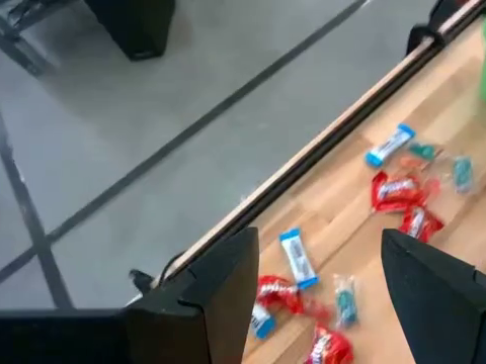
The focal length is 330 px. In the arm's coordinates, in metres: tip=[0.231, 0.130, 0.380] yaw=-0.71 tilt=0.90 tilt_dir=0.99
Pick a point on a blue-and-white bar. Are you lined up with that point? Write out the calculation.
Blue-and-white bar: at (296, 257)
Going straight down, the gripper lands at: (347, 345)
Offset right in the picture ~ -0.067 m
Offset up in the picture ~ 0.123 m
Picture right, in the arm's axes = (cos(yaw), sin(yaw)) = (cos(-0.71), sin(-0.71)) = (0.758, -0.652)
Picture up, in the arm's axes = (-sin(yaw), cos(yaw)) = (0.652, 0.758)
Move = offset right * picture right + offset up * picture up = -0.067 * (0.758, -0.652) + 0.123 * (0.652, 0.758) = (0.029, 0.137) m
Target = tip + move = (0.231, 0.130) + (0.029, 0.137) = (0.260, 0.267) m
Length of the move = sqrt(0.029**2 + 0.137**2) = 0.140 m
Lined up (within 0.02 m)? 0.140 >= 0.02, so no
